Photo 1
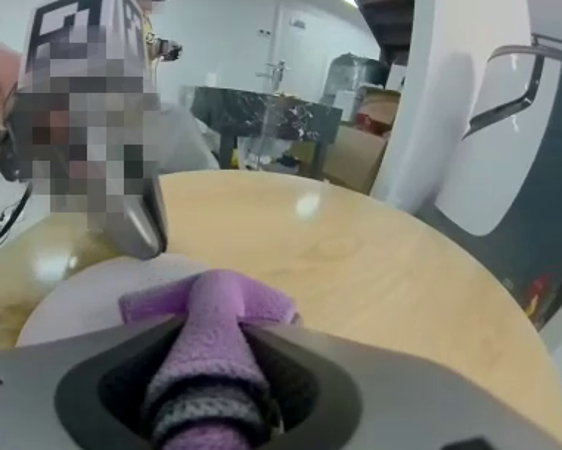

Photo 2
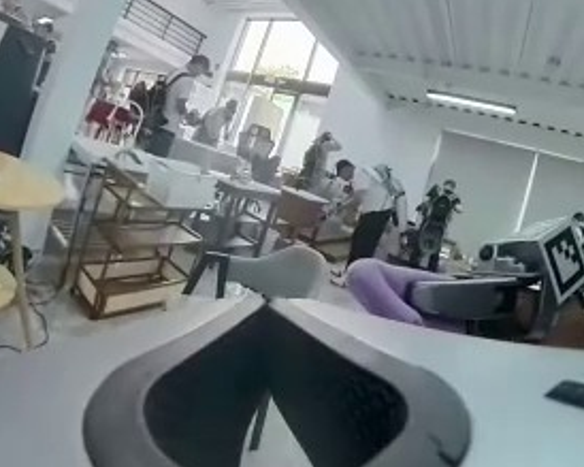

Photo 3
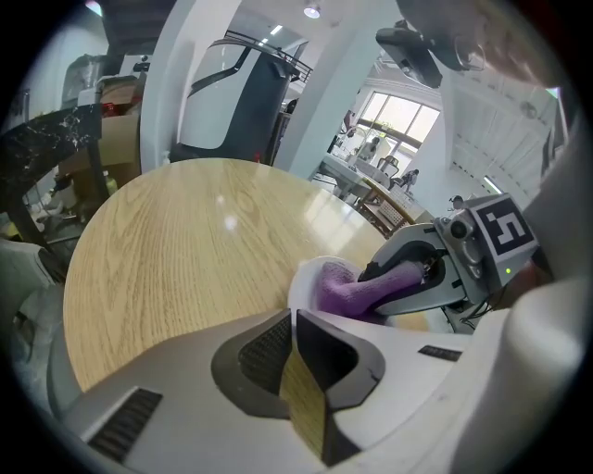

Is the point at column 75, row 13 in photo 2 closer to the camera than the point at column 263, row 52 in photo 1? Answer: Yes
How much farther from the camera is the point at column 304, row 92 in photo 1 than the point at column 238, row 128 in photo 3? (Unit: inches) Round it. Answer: 104 inches
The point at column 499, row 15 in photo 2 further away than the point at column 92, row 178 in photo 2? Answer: Yes
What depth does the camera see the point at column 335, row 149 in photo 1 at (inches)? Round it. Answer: ~42 inches
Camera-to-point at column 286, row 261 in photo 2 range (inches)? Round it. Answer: ~55 inches
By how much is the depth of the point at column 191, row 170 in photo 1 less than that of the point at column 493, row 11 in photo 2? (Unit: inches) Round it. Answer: 54 inches
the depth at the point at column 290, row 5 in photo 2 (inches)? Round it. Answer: ~102 inches
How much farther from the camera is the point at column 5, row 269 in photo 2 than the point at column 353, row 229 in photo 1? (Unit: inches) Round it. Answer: 31 inches
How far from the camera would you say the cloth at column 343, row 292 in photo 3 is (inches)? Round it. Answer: ~5 inches
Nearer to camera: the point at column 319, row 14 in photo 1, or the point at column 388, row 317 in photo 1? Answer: The point at column 388, row 317 in photo 1
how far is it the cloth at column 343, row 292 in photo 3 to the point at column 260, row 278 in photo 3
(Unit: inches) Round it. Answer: ~3 inches
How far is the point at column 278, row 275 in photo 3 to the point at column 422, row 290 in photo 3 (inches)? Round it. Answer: ~6 inches
